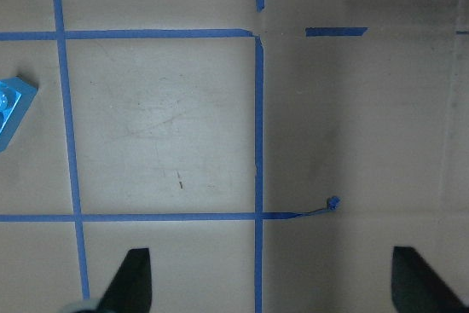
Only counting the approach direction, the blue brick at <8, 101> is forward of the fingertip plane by 11.7 inches.
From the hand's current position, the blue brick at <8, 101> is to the left.
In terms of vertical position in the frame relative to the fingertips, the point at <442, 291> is further down.
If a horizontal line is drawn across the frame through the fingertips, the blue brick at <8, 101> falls above it.
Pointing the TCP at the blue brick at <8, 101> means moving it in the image up.
